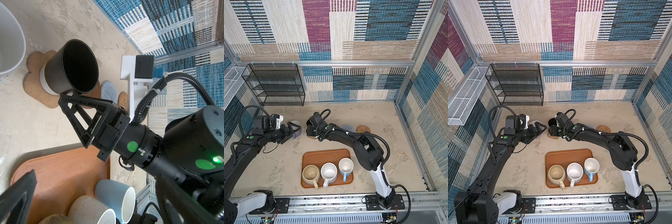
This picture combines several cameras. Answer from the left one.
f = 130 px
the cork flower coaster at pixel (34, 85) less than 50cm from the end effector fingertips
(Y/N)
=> Y
